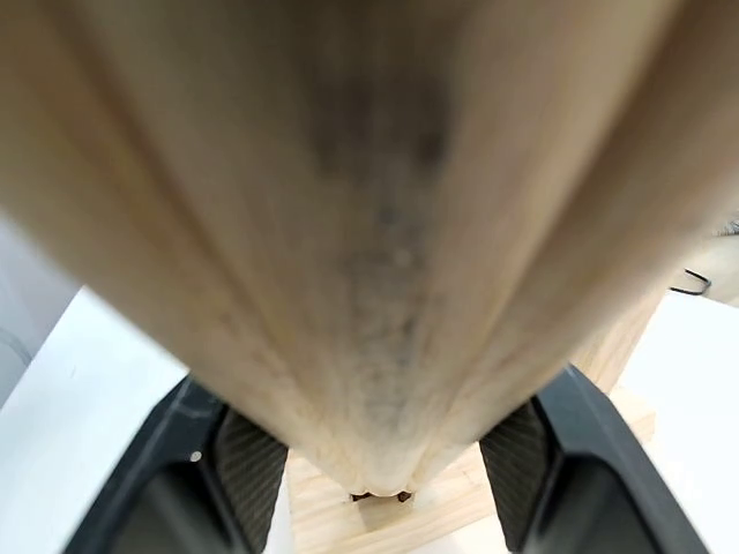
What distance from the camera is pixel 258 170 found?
37 mm

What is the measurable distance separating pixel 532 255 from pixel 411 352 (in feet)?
0.07

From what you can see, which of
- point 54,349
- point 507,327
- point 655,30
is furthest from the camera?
point 54,349

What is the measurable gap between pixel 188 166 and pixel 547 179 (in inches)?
1.49

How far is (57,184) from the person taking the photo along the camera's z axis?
1.43 inches

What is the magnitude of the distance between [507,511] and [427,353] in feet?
0.14

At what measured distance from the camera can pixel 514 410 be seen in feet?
0.22

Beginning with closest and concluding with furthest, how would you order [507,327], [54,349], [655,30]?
1. [655,30]
2. [507,327]
3. [54,349]

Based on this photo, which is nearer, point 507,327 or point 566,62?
point 566,62

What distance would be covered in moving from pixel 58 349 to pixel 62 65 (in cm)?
51.6

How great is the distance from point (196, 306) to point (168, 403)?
2.7 centimetres

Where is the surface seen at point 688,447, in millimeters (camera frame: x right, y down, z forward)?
(199, 103, 223)

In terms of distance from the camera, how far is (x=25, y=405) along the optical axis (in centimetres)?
32.1

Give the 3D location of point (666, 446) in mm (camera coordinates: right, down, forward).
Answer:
(186, 103, 225)

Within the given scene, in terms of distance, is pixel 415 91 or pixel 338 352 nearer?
pixel 415 91

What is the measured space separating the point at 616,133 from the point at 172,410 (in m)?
0.07

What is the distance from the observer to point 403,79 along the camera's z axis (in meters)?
0.03

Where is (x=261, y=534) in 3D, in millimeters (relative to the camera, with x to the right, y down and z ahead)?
(-23, 49, 69)

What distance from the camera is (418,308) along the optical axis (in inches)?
1.88

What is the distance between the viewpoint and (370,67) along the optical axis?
31mm

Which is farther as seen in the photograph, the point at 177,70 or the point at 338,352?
the point at 338,352

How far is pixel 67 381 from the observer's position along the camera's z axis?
13.73 inches

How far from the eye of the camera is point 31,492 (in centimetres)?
23.7
